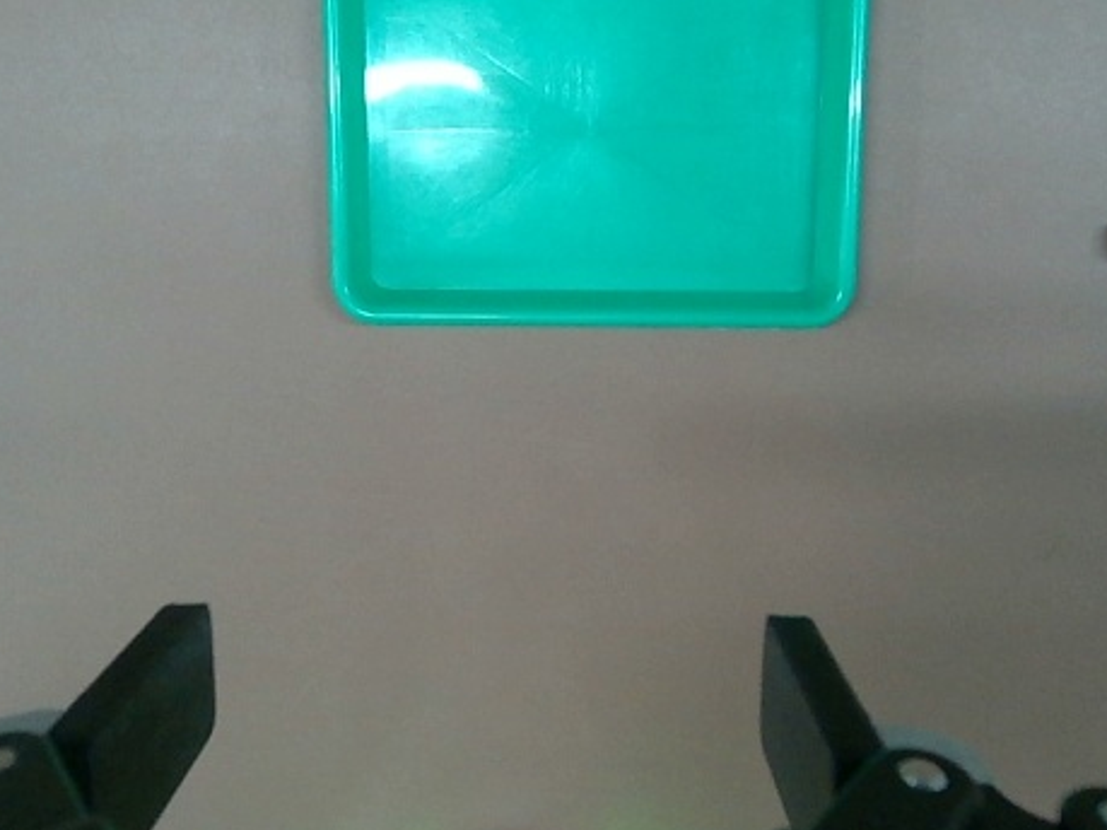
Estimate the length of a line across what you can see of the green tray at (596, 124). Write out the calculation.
Actual size ≈ 34.0 cm
Opposite edges: (329, 123), (864, 123)
Apparent size = 864 − 329 = 535 px
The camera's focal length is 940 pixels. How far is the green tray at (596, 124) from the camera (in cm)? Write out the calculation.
Depth = focal length × actual size / apparent size = 940 × 34.0 / 535 = 59.7 cm
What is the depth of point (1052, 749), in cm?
66.4
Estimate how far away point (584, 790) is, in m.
0.685
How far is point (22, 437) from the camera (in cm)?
66.3
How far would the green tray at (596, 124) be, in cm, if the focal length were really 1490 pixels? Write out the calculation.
Depth = focal length × actual size / apparent size = 1490 × 34.0 / 535 = 94.7 cm
